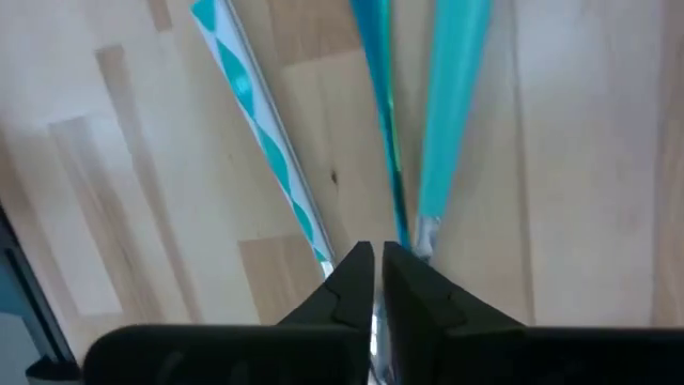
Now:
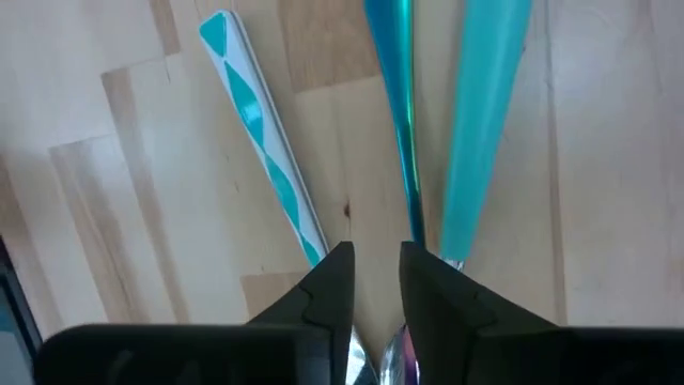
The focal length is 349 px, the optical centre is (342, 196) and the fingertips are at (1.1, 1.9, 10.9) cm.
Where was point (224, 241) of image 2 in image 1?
[221, 209]
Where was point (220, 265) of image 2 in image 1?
[218, 232]
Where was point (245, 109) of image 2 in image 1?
[236, 82]
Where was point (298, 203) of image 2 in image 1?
[288, 169]
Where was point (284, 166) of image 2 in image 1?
[274, 135]
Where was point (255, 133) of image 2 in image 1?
[247, 105]
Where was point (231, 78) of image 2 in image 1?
[222, 53]
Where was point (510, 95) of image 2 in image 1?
[476, 81]
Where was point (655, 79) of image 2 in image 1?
[607, 53]
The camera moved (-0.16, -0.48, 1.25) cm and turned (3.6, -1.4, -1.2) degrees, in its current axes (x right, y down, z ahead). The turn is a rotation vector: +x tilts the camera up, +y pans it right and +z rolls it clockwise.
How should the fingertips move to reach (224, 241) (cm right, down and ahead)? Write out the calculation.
Match in image 1: (221, 209)
Lens distortion: small
Without the rotation = (221, 209) rotated by (-3.6, 1.4, 1.2) degrees = (230, 228)
Parallax in y = 228 - 241 = -13 px
Pixels from centre = 228 - 196 = 32 px
Depth = (focal length · move down - pixels from centre · move ahead) / parallax = (349 · (-0.48) - 32 · 1.25) / (-13) = (-167.52 - 40) / (-13) = -207.52 / (-13) = 16.0 cm
Right of the camera = (x - centre x) · depth / focal length = (224 - 342) · 16.0 / 349 = -5.4 cm
Down from the camera = (y - centre y) · depth / focal length = (241 - 196) · 16.0 / 349 = 2.1 cm
From the fingertips = (right, down, depth) - fingertips = (-5.4, 2.1, 16.0) - (1.1, 1.9, 10.9) = (-6.5, 0.2, 5.1) cm
Would closing now pinch that exact spot? no
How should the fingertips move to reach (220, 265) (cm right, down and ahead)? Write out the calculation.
Match in image 1: (218, 232)
Lens distortion: small
Without the rotation = (218, 232) rotated by (-3.6, 1.4, 1.2) degrees = (226, 251)
Parallax in y = 251 - 265 = -14 px
Pixels from centre = 251 - 196 = 55 px
Depth = (focal length · move down - pixels from centre · move ahead) / parallax = (349 · (-0.48) - 55 · 1.25) / (-14) = (-167.52 - 68.75) / (-14) = -236.27 / (-14) = 16.9 cm
Right of the camera = (x - centre x) · depth / focal length = (220 - 342) · 16.9 / 349 = -5.9 cm
Down from the camera = (y - centre y) · depth / focal length = (265 - 196) · 16.9 / 349 = 3.3 cm
From the fingertips = (right, down, depth) - fingertips = (-5.9, 3.3, 16.9) - (1.1, 1.9, 10.9) = (-7.0, 1.4, 6.0) cm
Would closing now pinch that exact spot? no
